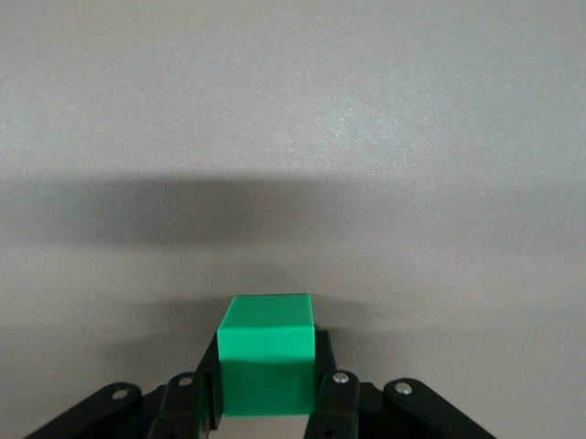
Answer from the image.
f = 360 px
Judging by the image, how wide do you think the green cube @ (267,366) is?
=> Approx. 3.3 centimeters
